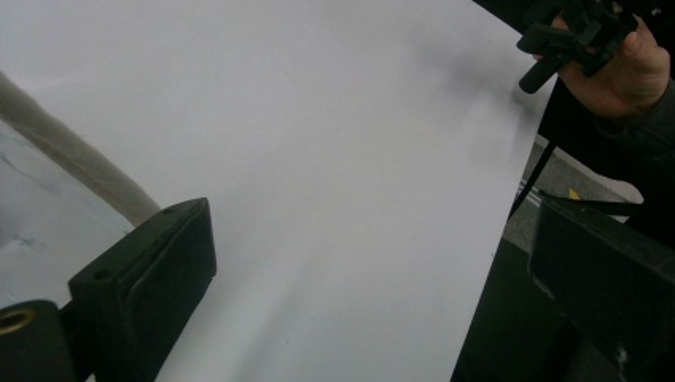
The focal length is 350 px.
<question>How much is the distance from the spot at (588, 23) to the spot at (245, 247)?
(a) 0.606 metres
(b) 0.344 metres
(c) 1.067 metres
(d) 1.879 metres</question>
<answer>b</answer>
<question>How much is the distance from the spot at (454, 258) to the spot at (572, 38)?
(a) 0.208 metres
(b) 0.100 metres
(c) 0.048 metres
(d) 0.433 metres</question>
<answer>a</answer>
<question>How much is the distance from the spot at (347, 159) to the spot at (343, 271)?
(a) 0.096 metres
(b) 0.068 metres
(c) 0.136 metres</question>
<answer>a</answer>
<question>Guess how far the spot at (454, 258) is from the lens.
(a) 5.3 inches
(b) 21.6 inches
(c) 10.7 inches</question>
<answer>c</answer>
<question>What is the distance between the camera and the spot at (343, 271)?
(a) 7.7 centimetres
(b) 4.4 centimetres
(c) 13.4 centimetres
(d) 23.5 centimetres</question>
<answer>d</answer>
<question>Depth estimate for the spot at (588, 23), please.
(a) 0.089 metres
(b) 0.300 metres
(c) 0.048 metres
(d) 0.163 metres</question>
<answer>b</answer>
